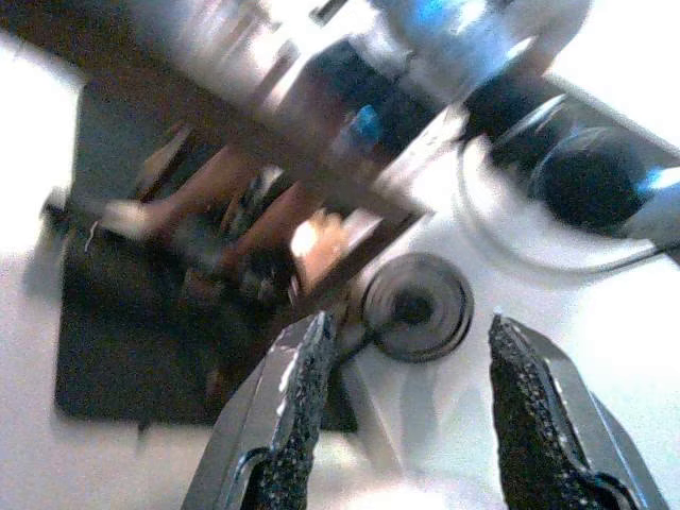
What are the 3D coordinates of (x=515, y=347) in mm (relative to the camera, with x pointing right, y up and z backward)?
(37, -20, -93)

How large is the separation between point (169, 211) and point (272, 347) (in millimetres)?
865

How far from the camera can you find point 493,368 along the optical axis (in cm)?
10.4

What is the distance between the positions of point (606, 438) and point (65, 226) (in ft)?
3.487

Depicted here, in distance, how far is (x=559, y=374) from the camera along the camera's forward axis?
8.1 centimetres

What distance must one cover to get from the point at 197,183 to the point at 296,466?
83.5 cm

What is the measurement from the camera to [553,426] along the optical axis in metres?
0.074

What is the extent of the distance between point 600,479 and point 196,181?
86.9 centimetres

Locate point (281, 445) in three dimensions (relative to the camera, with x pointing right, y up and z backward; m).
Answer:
(-0.010, -0.032, -0.072)

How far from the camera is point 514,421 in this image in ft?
0.293

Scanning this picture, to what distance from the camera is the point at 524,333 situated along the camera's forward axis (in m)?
0.094

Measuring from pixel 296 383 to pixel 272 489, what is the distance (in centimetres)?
1.9

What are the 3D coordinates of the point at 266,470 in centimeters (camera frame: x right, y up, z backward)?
(-1.2, -3.5, -6.9)

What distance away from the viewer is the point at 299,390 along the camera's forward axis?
0.082 metres

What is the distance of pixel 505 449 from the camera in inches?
3.65

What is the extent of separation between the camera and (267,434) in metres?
0.070

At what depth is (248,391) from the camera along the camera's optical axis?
0.081 meters
